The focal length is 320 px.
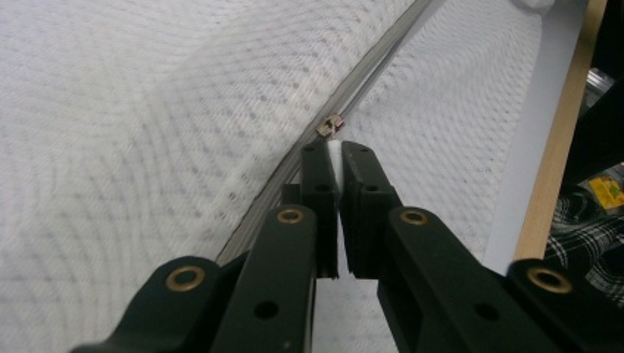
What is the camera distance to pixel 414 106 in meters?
0.180

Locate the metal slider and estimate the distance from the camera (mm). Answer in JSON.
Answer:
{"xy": [328, 127], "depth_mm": 145}

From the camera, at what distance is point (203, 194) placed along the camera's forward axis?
0.124 metres

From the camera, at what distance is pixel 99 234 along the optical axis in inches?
4.96

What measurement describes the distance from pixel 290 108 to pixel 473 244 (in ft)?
0.371

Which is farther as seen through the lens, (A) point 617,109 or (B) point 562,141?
(A) point 617,109

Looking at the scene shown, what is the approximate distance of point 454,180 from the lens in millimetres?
172

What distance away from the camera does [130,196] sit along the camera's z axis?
0.132m

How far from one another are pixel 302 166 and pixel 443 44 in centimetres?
16.3

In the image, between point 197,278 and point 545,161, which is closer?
point 197,278

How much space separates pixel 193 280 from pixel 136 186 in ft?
0.294

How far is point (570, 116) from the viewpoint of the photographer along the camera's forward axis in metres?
0.239

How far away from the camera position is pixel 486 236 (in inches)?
6.50

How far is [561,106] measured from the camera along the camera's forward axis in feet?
0.784

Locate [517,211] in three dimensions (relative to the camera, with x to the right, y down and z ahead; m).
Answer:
(0.120, 0.020, 0.183)

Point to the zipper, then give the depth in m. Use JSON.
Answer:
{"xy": [383, 62], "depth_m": 0.178}

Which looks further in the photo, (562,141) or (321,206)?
(562,141)

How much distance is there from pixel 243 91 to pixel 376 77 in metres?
0.074

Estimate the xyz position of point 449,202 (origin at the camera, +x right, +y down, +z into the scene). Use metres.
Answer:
(0.072, 0.014, 0.166)
